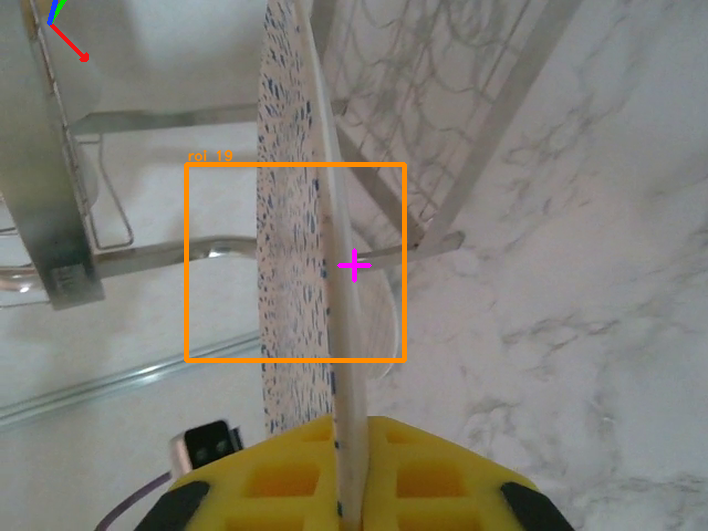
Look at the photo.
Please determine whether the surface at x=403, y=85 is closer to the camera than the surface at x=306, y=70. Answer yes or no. No.
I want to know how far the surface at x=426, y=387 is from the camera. Approx. 577 mm.
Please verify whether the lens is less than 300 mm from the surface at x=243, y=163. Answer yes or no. No.
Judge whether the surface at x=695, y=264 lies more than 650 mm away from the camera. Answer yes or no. No.
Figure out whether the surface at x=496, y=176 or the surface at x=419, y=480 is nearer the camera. The surface at x=419, y=480.
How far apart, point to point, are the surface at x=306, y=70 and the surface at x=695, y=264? Approx. 311 mm.
